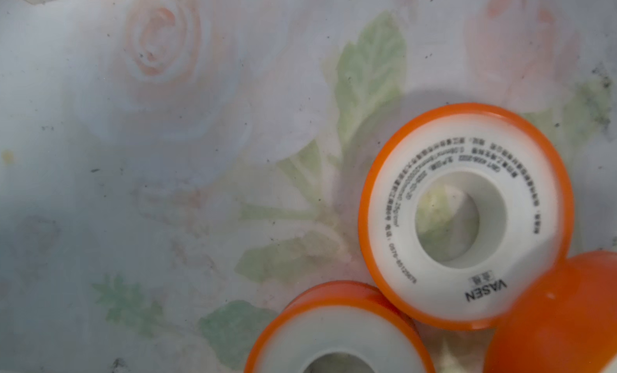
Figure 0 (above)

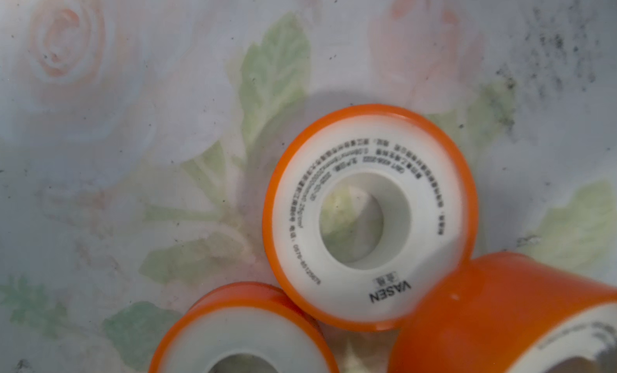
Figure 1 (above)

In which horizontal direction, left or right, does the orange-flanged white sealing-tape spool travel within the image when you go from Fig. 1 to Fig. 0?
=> Right
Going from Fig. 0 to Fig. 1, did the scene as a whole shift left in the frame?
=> Yes
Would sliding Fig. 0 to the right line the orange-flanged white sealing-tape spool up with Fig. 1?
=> No
